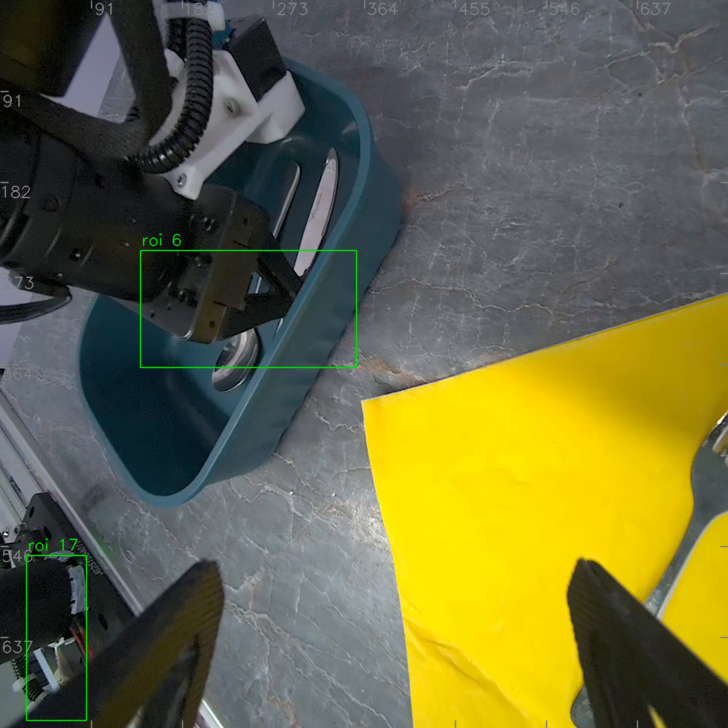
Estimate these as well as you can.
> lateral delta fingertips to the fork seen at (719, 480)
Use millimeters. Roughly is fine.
right: 138
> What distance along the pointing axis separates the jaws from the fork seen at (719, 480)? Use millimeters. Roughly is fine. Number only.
67
